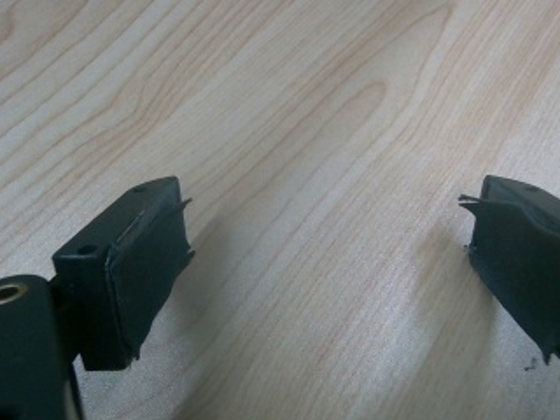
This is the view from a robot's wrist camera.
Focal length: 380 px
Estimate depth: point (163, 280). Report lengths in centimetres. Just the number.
8.2
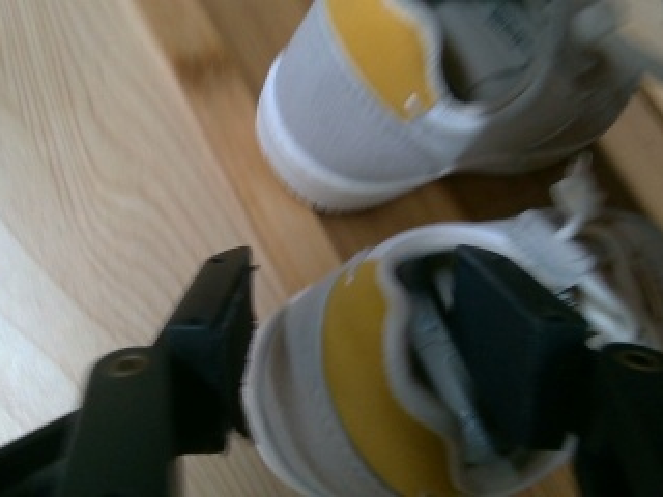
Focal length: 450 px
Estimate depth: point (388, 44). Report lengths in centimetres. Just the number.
11.0
